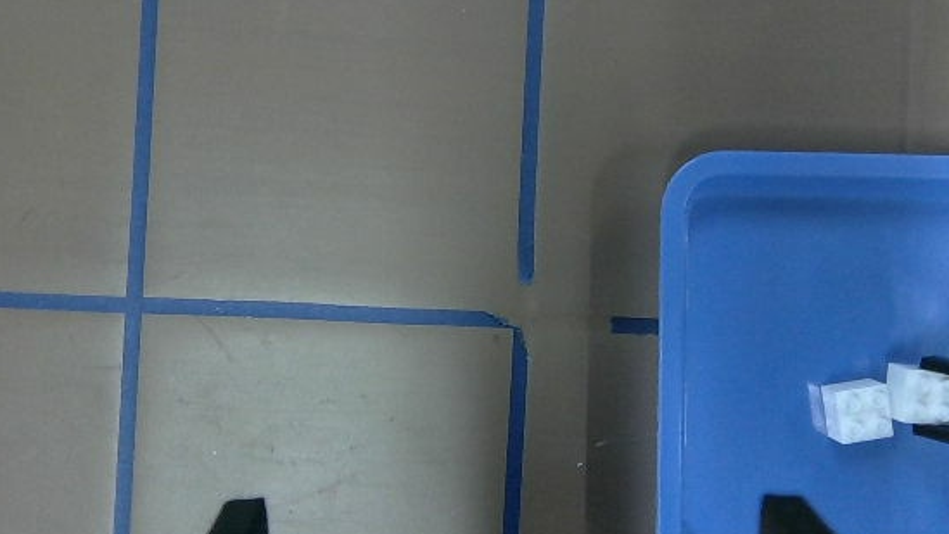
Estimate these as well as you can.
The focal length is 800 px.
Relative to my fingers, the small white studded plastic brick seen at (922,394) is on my right.
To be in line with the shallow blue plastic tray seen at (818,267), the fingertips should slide 8.4 inches right.
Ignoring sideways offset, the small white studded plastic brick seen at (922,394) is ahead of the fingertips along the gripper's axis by 12.4 inches.
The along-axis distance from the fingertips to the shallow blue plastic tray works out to 13.6 inches.
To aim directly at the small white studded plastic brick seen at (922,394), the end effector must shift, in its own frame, down.
